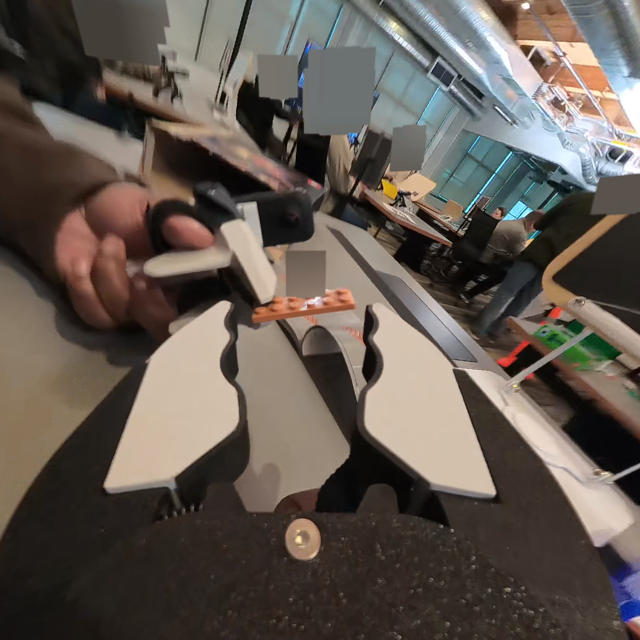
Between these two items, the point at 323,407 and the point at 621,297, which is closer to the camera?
the point at 323,407

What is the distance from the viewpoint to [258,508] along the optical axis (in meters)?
0.182

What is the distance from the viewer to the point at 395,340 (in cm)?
10.5

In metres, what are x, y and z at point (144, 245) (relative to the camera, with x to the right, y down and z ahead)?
(-0.115, -0.048, 0.196)

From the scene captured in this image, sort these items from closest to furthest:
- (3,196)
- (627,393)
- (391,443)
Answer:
(391,443)
(3,196)
(627,393)

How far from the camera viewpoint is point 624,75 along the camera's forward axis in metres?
3.143

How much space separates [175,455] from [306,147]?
98.66 inches

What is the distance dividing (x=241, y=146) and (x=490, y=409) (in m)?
0.683

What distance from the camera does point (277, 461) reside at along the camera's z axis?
0.213m

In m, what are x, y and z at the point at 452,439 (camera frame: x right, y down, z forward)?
(0.031, 0.028, 0.073)

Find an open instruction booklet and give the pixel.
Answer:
[333,338]

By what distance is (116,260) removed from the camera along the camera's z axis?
0.591 ft

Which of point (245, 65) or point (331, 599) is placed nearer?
point (331, 599)

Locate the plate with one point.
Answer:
(305, 304)

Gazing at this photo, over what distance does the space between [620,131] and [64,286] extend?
706.0cm

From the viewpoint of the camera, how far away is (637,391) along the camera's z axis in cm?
160.8

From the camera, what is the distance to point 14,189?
0.653ft

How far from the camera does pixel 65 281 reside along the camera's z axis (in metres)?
0.187
